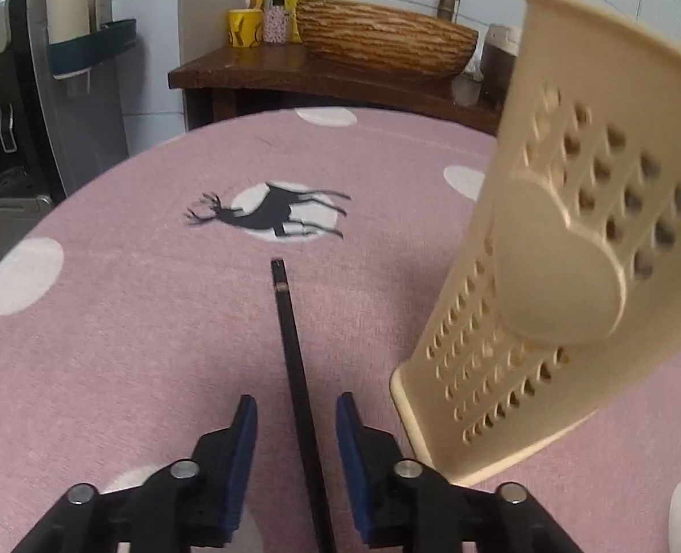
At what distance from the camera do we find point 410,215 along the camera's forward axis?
0.25 meters

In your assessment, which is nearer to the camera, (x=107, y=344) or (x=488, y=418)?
(x=488, y=418)

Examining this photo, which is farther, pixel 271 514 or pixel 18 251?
pixel 18 251

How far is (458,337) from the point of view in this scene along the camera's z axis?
0.346 ft

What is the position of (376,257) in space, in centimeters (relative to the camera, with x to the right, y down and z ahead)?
(2.2, -1.2, 21.2)

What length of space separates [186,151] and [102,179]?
3.11 inches

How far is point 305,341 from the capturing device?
0.533 feet

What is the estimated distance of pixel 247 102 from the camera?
24.26 inches

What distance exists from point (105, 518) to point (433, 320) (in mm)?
116

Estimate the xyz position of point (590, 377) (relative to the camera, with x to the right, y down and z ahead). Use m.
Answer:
(0.054, 0.019, 0.058)

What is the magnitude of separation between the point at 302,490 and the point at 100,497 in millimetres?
80

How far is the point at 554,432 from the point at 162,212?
0.24 meters

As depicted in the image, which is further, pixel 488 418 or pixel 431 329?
pixel 431 329

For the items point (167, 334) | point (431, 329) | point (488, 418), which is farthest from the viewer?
point (167, 334)

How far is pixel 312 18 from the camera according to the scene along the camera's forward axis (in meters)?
0.53

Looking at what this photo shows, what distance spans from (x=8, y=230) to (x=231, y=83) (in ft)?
1.92

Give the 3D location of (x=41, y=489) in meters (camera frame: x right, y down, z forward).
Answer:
(-0.122, 0.086, 0.084)

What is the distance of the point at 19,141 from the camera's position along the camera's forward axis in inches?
15.51

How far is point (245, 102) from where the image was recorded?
61.0cm

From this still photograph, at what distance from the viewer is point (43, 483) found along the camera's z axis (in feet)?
0.28

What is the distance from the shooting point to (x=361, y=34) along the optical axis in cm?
50.8

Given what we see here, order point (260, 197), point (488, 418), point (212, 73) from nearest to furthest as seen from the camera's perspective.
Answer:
point (488, 418) → point (260, 197) → point (212, 73)

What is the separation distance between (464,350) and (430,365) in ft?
0.08
